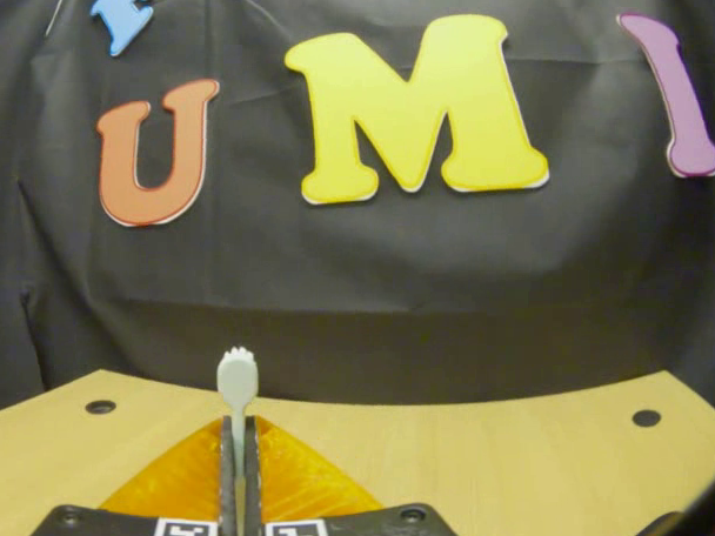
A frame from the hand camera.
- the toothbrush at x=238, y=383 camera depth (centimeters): 13.5
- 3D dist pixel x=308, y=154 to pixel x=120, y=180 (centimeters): 39.9
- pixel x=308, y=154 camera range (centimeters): 56.2
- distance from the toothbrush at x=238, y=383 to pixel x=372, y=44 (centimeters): 62.1
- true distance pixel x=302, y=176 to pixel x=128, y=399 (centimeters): 51.7
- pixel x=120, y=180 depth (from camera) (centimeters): 62.7
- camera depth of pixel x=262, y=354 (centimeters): 56.4
